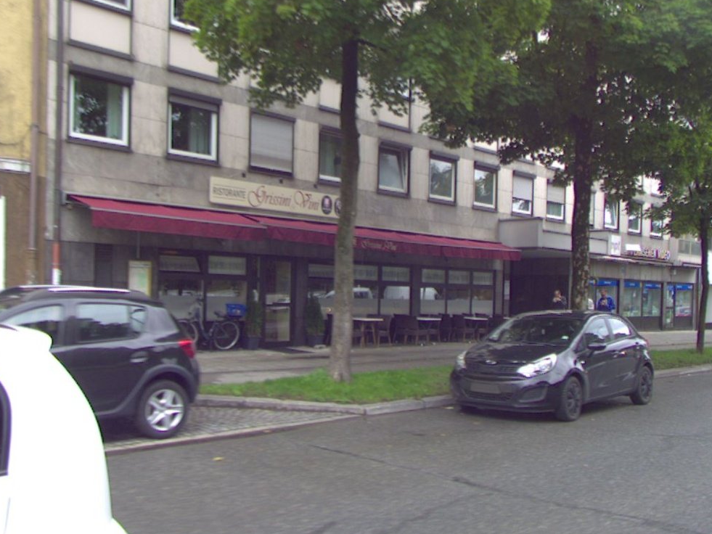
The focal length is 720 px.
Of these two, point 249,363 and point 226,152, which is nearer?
point 249,363

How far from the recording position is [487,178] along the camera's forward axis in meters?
25.2

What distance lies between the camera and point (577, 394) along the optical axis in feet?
32.3

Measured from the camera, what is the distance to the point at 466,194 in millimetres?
23408

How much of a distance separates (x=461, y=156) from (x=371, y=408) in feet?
47.6

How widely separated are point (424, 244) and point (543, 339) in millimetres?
10150

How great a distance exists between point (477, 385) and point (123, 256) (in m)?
8.13

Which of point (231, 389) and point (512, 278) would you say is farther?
point (512, 278)

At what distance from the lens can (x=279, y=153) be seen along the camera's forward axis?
58.1 feet

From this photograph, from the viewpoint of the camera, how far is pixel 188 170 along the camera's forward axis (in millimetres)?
15718

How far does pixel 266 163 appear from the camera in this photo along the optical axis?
57.1 ft

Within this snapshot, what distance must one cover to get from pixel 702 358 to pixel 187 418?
15.8m

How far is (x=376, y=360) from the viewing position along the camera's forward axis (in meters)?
15.2

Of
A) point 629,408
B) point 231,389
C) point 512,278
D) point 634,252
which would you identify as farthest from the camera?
point 634,252

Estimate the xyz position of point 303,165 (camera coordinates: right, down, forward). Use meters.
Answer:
(-1.35, -2.47, 18.30)

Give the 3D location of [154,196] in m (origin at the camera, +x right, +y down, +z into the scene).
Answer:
(-4.31, -1.46, 15.12)

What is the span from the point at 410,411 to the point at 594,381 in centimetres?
256

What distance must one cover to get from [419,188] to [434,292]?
5833 mm

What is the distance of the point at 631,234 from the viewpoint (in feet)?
105

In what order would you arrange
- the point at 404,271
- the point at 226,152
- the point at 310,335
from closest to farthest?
the point at 226,152 → the point at 310,335 → the point at 404,271

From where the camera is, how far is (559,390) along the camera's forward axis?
9577 millimetres

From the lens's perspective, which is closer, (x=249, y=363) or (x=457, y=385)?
(x=457, y=385)

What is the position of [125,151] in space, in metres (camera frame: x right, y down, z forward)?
(-4.76, -2.30, 14.57)
